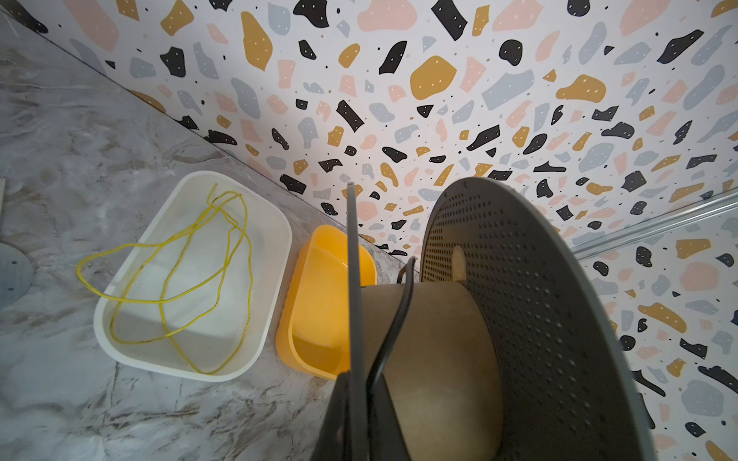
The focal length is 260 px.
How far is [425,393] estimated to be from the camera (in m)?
0.107

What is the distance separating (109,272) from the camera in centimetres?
29.9

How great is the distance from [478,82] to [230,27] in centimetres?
35.6

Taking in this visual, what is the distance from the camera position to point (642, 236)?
623 millimetres

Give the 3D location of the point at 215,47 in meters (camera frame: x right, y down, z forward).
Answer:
(-0.207, -0.255, 0.361)

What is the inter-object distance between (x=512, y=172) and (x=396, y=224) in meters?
0.271

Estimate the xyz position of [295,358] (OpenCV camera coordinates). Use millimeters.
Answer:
(-92, 145, 348)

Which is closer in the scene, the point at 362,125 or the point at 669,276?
the point at 362,125

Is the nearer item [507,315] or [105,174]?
[507,315]

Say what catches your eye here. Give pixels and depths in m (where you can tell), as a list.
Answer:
- core (439, 350)
- yellow bin (319, 319): 0.472 m
- black cable (399, 311)

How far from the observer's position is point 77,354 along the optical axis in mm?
259

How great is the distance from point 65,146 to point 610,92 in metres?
0.756

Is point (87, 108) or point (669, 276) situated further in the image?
point (669, 276)

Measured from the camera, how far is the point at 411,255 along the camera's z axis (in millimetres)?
760

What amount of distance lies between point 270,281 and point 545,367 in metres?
0.359

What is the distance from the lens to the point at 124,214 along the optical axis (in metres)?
0.329

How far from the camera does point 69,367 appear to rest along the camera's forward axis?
0.252m

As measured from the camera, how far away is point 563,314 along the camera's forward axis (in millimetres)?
78
